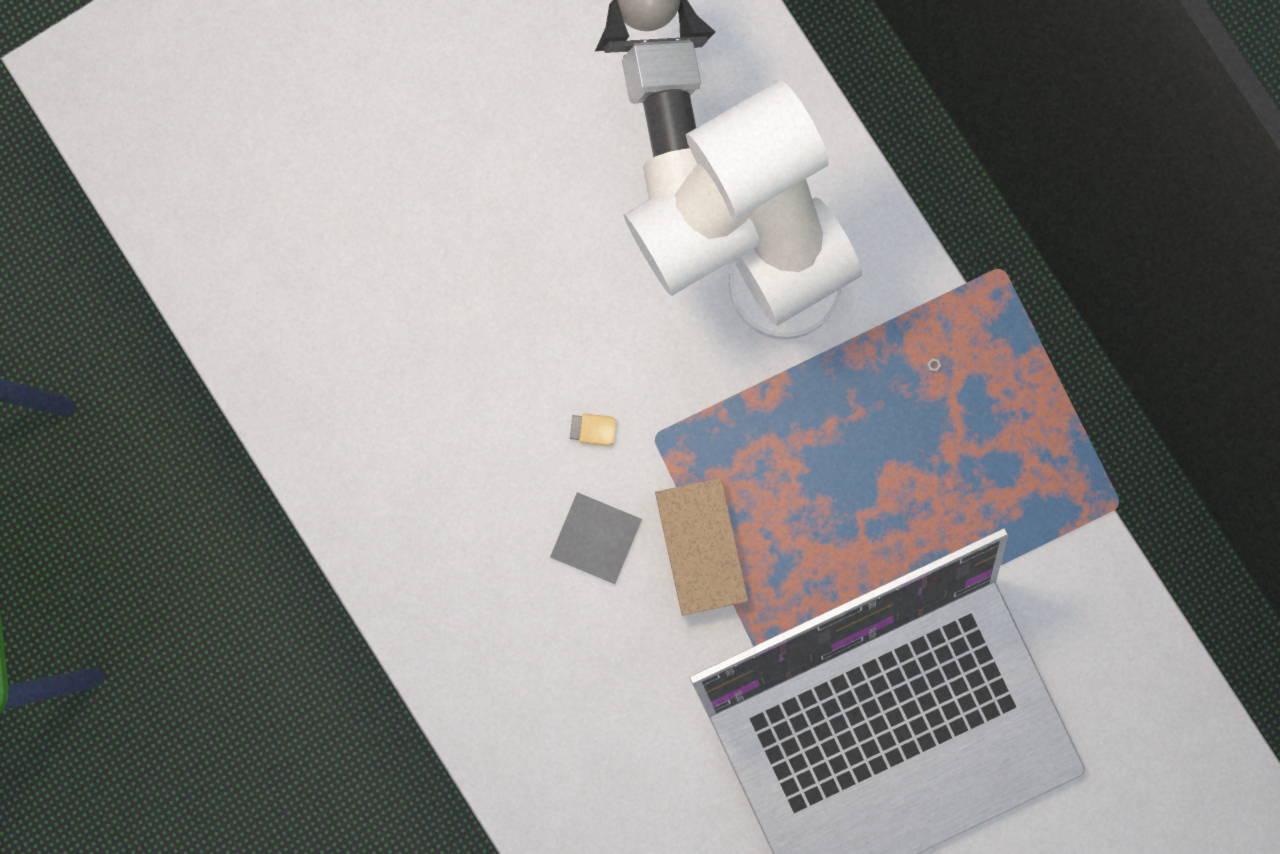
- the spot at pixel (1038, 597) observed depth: 2.2 m
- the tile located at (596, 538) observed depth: 2.2 m
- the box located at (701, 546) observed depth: 2.1 m
